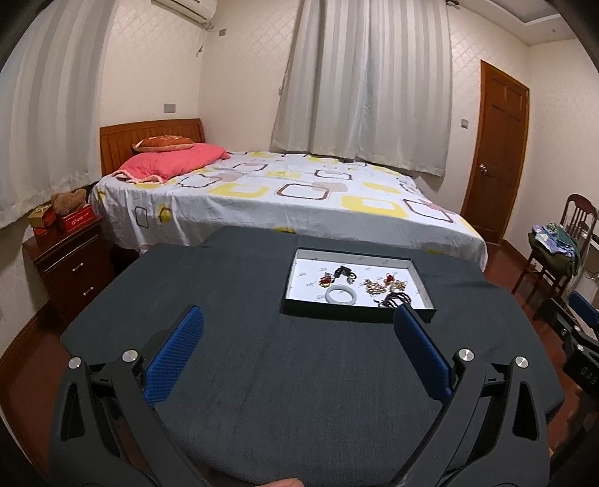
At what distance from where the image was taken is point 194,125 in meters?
1.99

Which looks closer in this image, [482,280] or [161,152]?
[482,280]

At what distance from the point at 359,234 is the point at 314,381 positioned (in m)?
0.57

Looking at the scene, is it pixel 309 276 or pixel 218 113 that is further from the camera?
pixel 218 113

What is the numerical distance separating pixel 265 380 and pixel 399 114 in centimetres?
215.4

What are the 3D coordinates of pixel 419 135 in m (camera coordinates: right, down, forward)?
(1.098, -0.980, 1.743)

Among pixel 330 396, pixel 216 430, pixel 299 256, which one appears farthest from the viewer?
pixel 299 256

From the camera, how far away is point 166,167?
1.13 m

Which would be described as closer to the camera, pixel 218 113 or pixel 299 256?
pixel 299 256

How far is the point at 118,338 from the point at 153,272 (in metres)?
0.23

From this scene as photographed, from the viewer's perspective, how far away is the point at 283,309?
0.46 m

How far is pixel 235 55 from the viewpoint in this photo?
1.71 metres

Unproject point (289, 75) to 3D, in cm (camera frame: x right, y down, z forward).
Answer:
(-8.7, -152.6, 170.4)

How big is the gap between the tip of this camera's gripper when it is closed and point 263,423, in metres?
0.25

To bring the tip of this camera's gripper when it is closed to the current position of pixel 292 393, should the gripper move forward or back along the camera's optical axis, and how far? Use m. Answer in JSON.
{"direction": "forward", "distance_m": 0.163}

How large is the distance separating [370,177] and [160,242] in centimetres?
131.8

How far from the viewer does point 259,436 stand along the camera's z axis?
0.22m

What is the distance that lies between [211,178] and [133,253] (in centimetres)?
64.6

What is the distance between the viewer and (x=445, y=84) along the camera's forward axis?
1456 mm

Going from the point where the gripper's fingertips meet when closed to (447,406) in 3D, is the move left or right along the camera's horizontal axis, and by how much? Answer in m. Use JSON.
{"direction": "right", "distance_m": 0.043}

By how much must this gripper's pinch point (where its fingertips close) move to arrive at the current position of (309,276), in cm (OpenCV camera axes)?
(2.4, 4.8, 43.0)

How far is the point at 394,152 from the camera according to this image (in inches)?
73.13

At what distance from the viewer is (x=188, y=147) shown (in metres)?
1.45

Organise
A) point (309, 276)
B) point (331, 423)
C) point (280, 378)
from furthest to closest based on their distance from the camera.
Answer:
1. point (309, 276)
2. point (280, 378)
3. point (331, 423)

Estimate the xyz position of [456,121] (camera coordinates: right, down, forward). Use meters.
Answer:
(1.548, -1.193, 1.642)

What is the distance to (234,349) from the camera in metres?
0.36

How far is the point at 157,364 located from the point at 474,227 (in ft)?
9.47
